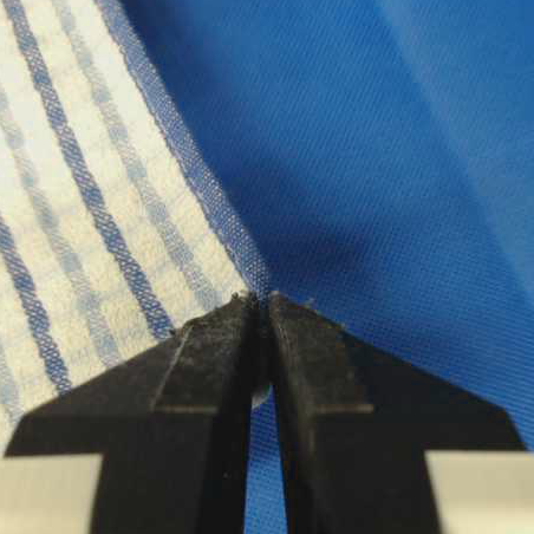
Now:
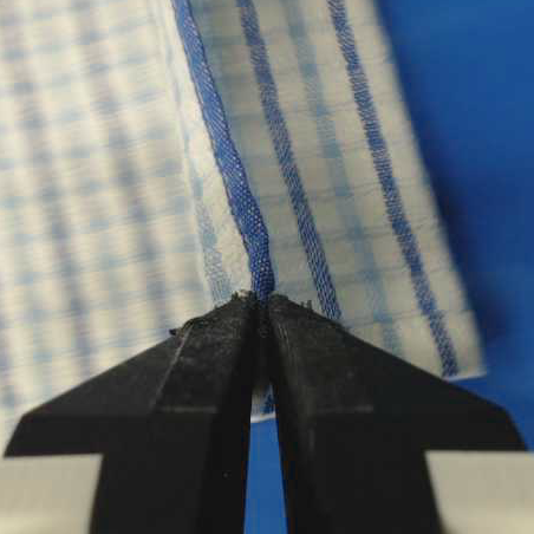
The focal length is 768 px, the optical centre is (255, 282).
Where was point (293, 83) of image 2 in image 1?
out of view
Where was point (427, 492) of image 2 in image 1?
on the gripper
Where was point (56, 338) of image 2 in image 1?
out of view
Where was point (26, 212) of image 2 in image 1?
out of view
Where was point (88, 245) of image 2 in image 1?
out of view
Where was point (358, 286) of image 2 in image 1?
out of view
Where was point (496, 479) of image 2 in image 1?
on the gripper
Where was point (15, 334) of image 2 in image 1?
out of view
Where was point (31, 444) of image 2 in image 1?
on the gripper
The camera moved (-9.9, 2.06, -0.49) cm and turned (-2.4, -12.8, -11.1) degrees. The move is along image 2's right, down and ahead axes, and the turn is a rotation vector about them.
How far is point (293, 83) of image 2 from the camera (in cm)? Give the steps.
In image 1: out of view, so can't triangulate
Depth ≈ 24.0 cm
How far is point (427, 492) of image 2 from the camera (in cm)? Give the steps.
In image 1: it moves with the camera, so can't triangulate
Depth ≈ 7.2 cm
